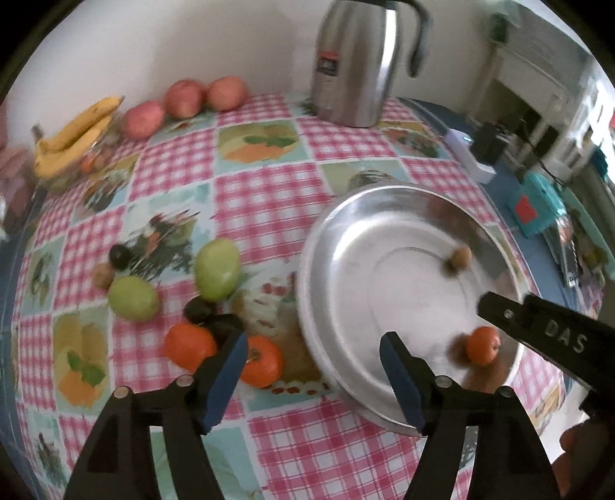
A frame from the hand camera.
Q1. I'd like the distance from the camera to the checked tablecloth at pixel (269, 200).
A1. 9.4 in

Q2. Camera-to-round steel basin at pixel (345, 246) range?
A2. 8.5 in

Q3. Along the viewing direction, how far away is the spot at pixel (236, 209)?
A3. 9.1 in

Q4. Which object lies further away from the lens, the spot at pixel (209, 102) or the spot at pixel (415, 410)?
A4. the spot at pixel (209, 102)

